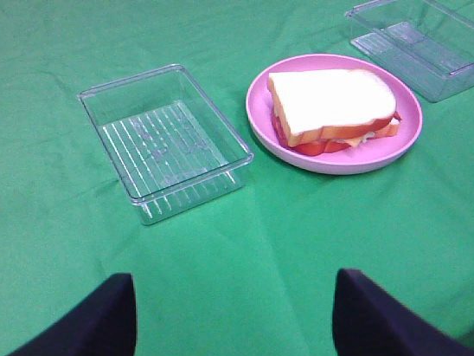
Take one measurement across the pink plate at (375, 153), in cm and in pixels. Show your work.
Real size ~ 20.7 cm
Edge pixels: (246, 106), (421, 122)
Apparent size = sqrt((421 - 246)**2 + (122 - 106)**2) = 176 px
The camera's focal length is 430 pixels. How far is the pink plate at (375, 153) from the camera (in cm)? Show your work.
Depth = focal length * real size / apparent size = 430 * 20.7 / 176 = 50.6 cm
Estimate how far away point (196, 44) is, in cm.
66.5
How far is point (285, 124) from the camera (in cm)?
47.9
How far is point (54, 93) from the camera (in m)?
0.58
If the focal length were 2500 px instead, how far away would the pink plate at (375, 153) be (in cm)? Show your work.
Depth = focal length * real size / apparent size = 2500 * 20.7 / 176 = 294.0 cm
